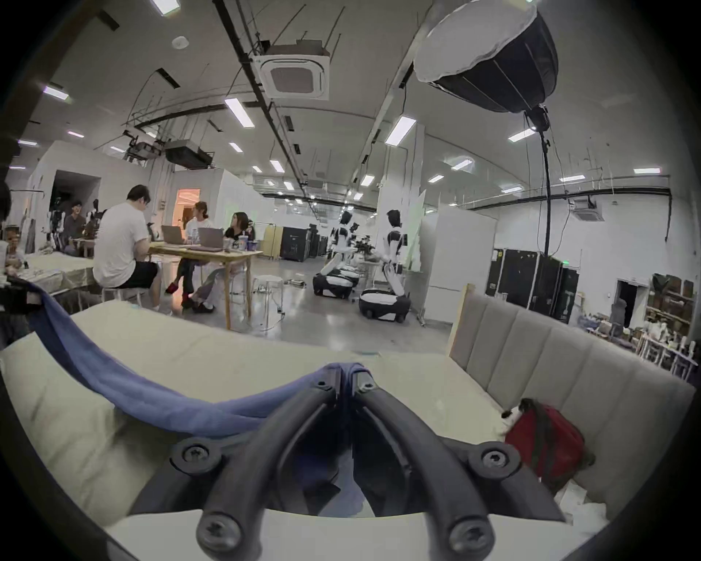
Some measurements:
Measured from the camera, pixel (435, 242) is nine feet away.
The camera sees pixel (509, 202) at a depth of eighteen feet.
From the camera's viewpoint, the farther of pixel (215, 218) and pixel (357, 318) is pixel (215, 218).
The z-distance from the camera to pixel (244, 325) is six feet.
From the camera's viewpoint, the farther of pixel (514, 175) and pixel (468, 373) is pixel (514, 175).
